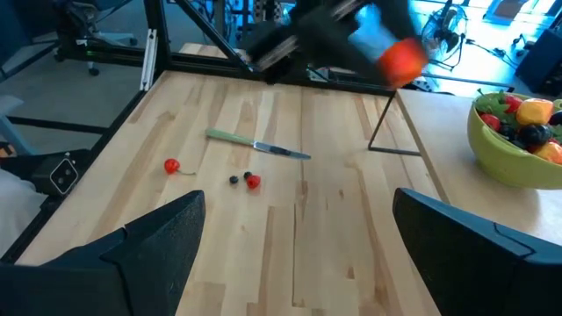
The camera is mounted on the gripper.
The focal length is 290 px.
> Need the left-right offset of the green bowl located at x=520, y=169 wrt the fingertips.
With respect to the gripper tips, the lateral displacement of the green bowl located at x=520, y=169 is 245mm to the right.
> Relative to the gripper, is the red berry located at x=255, y=179 on the left? Reply YES or NO.
YES
> Tell me whether the jaws would still fall short of the red berry located at x=255, y=179 once pushed 200mm along their axis. Reply YES or NO.
YES
